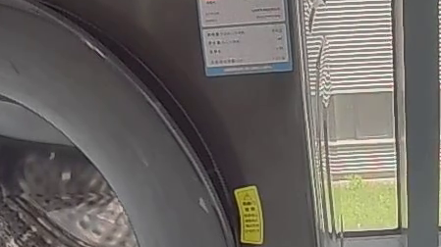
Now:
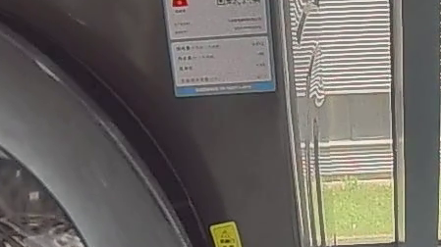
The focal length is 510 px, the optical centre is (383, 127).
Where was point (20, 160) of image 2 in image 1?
[63, 136]
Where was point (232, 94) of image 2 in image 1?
[255, 74]
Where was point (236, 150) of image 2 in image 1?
[257, 127]
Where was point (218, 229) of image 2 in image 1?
[241, 193]
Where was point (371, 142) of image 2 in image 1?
[375, 141]
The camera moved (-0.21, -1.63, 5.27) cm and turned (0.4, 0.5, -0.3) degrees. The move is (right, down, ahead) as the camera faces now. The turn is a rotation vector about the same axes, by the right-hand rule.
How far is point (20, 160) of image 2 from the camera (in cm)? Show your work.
Same point in image 1: (63, 136)
Lens distortion: too large to triangulate
Depth ~ 30.0 cm
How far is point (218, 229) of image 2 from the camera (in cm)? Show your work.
Same point in image 1: (241, 193)
Lens distortion: too large to triangulate
Depth ~ 35.1 cm
